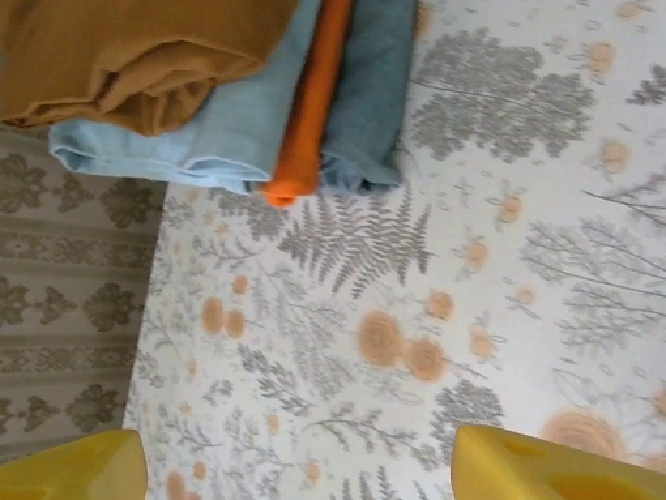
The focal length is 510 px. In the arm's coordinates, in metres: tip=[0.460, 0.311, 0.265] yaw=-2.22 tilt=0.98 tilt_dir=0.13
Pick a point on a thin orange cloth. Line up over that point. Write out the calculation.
Thin orange cloth: at (315, 89)
Where the gripper would land: (642, 385)
Offset right in the image ≈ -0.148 m
Offset up in the image ≈ 0.198 m
Image right, in the arm's axes = (cos(yaw), sin(yaw)) = (cos(-2.22), sin(-2.22)) = (-0.605, -0.797)
Image up, in the arm's axes = (-sin(yaw), cos(yaw)) = (0.797, -0.605)
Move = offset right × image right + offset up × image up = -0.148 × (-0.605, -0.797) + 0.198 × (0.797, -0.605) = (0.247, -0.002) m
Target = tip + move = (0.460, 0.311) + (0.247, -0.002) = (0.707, 0.309) m
Distance to move = √(0.247² + (-0.002)²) = 0.247 m
Already lined up (within 0.02 m)? 0.247 ≥ 0.02, so no
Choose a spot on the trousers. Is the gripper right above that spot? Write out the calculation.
Trousers: at (132, 24)
Where the gripper would land: (642, 385)
Offset right in the image ≈ -0.194 m
Offset up in the image ≈ 0.219 m
Image right, in the arm's axes = (cos(yaw), sin(yaw)) = (cos(-2.22), sin(-2.22)) = (-0.605, -0.797)
Image up, in the arm's axes = (-sin(yaw), cos(yaw)) = (0.797, -0.605)
Move = offset right × image right + offset up × image up = -0.194 × (-0.605, -0.797) + 0.219 × (0.797, -0.605) = (0.292, 0.022) m
Target = tip + move = (0.460, 0.311) + (0.292, 0.022) = (0.752, 0.333) m
Distance to move = √(0.292² + 0.022²) = 0.293 m
Lined up (within 0.02 m)? 0.293 ≥ 0.02, so no
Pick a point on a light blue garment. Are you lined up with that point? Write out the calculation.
Light blue garment: at (237, 128)
Where the gripper would land: (642, 385)
Offset right in the image ≈ -0.163 m
Offset up in the image ≈ 0.156 m
Image right, in the arm's axes = (cos(yaw), sin(yaw)) = (cos(-2.22), sin(-2.22)) = (-0.605, -0.797)
Image up, in the arm's axes = (-sin(yaw), cos(yaw)) = (0.797, -0.605)
Move = offset right × image right + offset up × image up = -0.163 × (-0.605, -0.797) + 0.156 × (0.797, -0.605) = (0.223, 0.036) m
Target = tip + move = (0.460, 0.311) + (0.223, 0.036) = (0.683, 0.347) m
Distance to move = √(0.223² + 0.036²) = 0.226 m
Lined up (within 0.02 m)? 0.226 ≥ 0.02, so no
